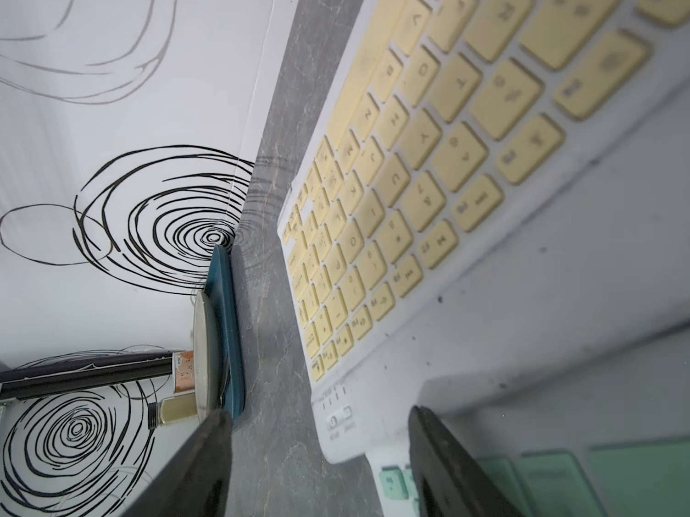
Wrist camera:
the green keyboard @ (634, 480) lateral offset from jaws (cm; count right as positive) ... 5.9
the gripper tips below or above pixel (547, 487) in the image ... above
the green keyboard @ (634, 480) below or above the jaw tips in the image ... below
